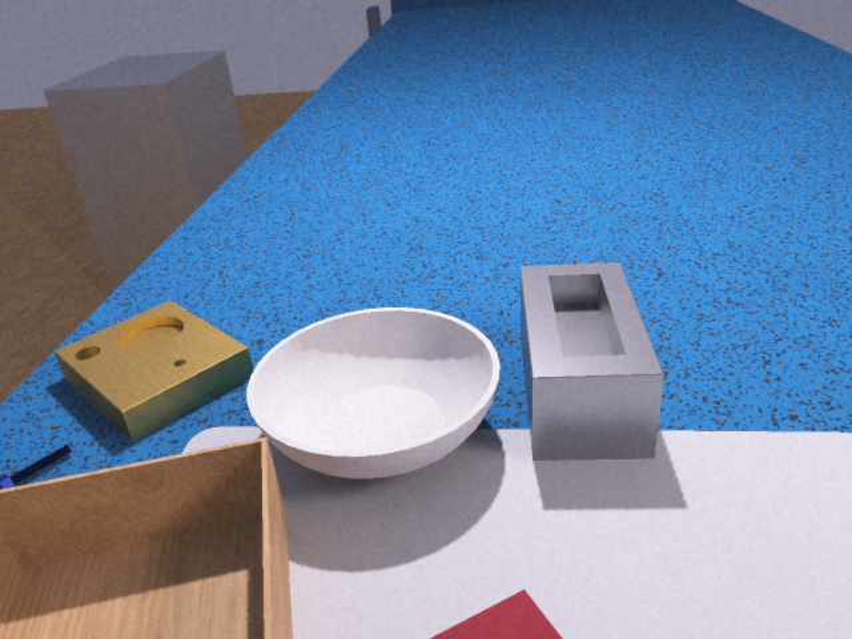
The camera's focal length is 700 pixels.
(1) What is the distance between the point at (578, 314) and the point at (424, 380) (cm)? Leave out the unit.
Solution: 9
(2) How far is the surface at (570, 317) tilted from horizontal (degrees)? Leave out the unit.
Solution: 0
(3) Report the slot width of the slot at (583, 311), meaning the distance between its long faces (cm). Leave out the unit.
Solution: 3
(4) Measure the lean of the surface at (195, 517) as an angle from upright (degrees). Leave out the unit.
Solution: 0
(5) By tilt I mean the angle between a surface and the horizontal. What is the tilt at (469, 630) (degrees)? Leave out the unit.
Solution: 0
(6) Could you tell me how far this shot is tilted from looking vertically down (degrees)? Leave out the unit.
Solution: 59
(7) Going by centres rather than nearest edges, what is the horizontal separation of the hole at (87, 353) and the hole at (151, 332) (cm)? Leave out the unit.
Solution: 4
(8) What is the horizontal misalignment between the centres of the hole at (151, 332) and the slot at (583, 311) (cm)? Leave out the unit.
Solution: 24
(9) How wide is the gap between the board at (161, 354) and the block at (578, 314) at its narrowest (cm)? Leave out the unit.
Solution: 15
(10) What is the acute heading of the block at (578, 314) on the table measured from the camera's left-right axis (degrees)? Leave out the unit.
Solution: 86
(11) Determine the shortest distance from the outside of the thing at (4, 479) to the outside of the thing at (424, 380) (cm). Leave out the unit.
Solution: 10
